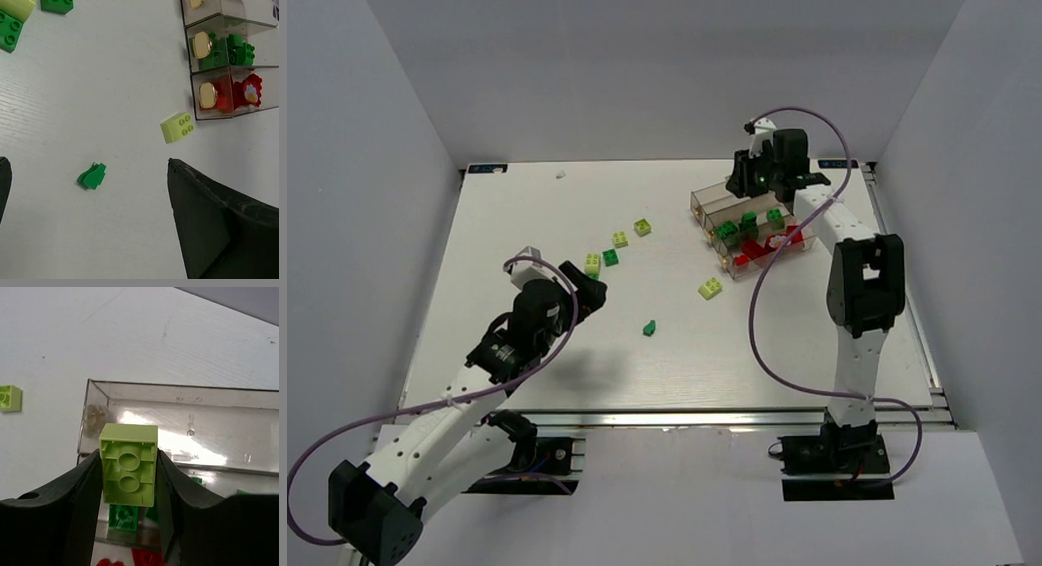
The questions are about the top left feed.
**Question:** How long is the small dark green brick located at (91, 175) from one end to the other? Reply in plain English.
**Answer:** Estimated 3.6 centimeters.

**Question:** How wide should I open the fingers to get around the small dark green brick located at (91, 175)? Reply in plain English.
**Answer:** I'd put it at 2.3 centimeters.

**Question:** please estimate depth for the small dark green brick located at (91, 175)
Reply in plain English.
**Answer:** It's about 32.8 centimeters away.

